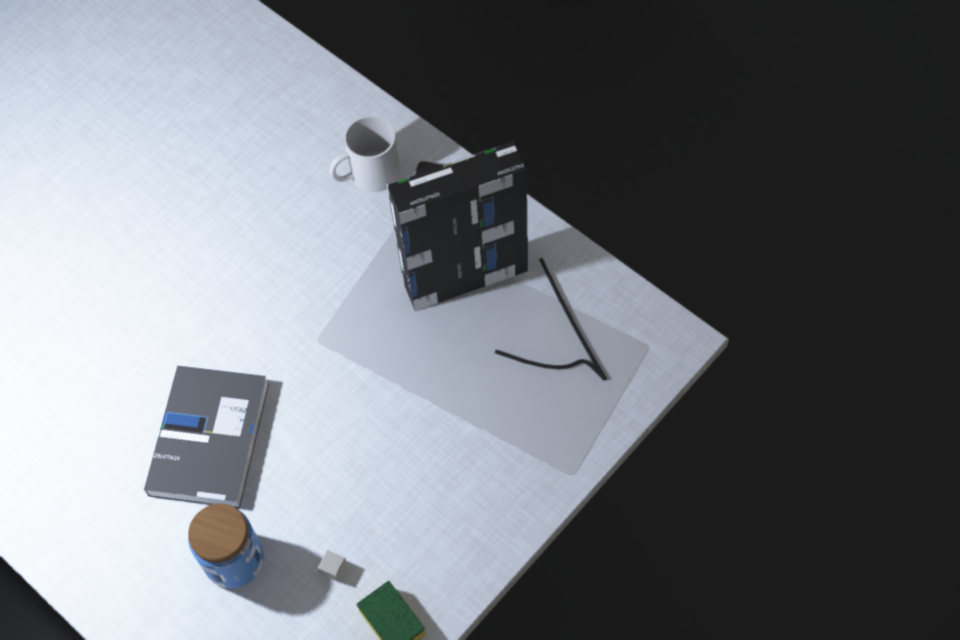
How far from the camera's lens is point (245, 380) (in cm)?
216.3

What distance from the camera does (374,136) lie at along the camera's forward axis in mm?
2341

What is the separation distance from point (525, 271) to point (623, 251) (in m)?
1.013

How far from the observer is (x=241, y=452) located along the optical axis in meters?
2.110

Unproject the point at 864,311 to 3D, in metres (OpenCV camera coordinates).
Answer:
(0.837, -0.019, 3.149)

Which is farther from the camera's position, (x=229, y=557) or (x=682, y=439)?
(x=682, y=439)

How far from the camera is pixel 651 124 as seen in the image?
3397mm

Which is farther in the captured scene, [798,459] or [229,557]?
[798,459]

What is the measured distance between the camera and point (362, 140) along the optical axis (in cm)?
234.2

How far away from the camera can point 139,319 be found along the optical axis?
7.386 feet

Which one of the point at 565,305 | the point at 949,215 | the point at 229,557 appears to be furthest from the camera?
the point at 949,215

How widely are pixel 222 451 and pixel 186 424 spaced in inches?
2.83

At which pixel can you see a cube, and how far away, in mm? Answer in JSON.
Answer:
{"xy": [332, 566], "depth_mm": 2024}

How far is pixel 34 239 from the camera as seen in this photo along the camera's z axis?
2326 millimetres

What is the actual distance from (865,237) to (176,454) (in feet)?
5.784

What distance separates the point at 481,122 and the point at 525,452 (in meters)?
1.453

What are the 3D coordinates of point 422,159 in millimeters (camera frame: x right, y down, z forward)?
(-94, -263, 2371)

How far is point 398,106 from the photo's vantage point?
242.2cm
